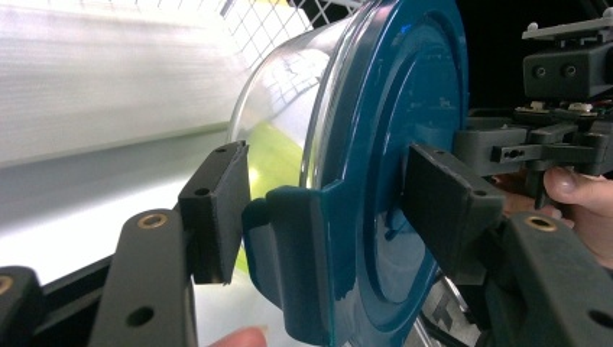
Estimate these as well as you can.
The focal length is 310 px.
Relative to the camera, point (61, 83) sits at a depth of 26.2 cm.
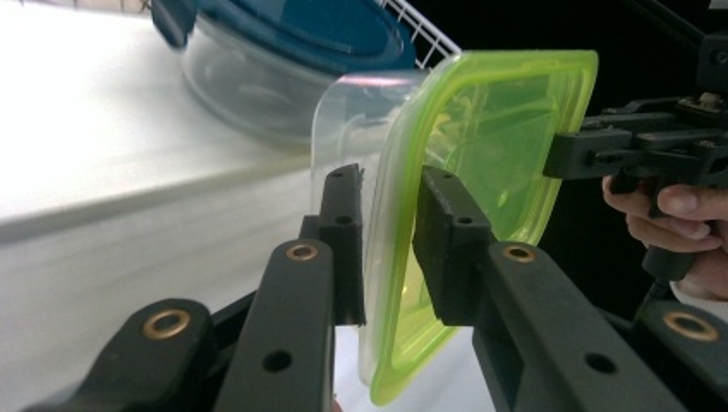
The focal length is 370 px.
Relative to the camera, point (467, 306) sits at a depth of 8.9 cm.
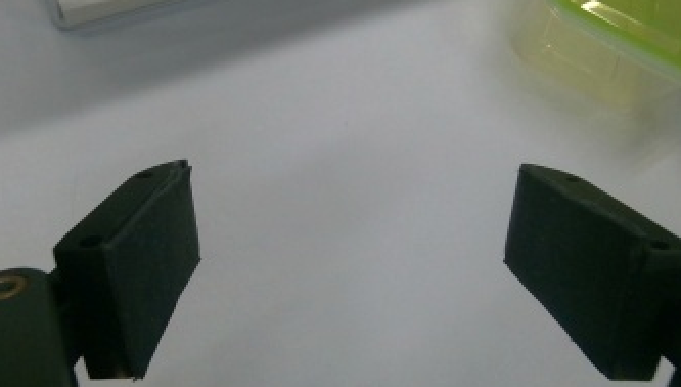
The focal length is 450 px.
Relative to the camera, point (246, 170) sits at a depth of 20.5 cm.
